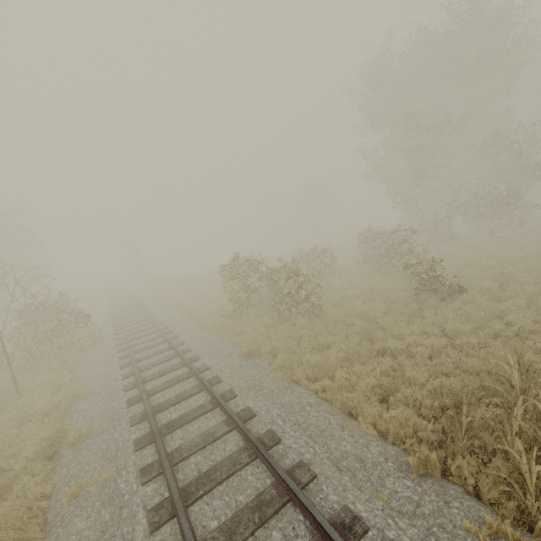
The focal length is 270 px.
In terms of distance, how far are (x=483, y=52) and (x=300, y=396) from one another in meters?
24.6

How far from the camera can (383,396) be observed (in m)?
7.07

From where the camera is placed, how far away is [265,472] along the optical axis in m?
4.77

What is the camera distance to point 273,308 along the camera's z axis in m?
13.0

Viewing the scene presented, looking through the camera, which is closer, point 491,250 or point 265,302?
point 265,302

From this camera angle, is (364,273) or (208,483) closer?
(208,483)

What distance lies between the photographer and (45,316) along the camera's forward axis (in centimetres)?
1356

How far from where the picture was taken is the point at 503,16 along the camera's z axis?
17344mm

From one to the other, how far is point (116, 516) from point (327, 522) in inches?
144

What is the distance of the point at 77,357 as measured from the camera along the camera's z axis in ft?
42.2

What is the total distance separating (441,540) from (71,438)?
25.9ft

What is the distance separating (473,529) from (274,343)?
732cm

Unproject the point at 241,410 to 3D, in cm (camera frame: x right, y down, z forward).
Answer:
(-70, 335, 647)

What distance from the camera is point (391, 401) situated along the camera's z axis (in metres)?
6.44

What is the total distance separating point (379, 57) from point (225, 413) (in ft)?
88.5

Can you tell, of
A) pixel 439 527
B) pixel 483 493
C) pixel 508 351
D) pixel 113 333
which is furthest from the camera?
pixel 113 333

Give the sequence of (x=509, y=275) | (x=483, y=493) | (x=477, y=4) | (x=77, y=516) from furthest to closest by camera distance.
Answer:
(x=477, y=4) → (x=509, y=275) → (x=77, y=516) → (x=483, y=493)

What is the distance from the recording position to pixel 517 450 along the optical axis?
4645 mm

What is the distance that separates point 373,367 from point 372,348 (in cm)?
98

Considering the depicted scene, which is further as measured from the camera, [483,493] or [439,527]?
[483,493]

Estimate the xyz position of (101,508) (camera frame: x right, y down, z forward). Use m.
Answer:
(-3.06, 4.31, 4.90)
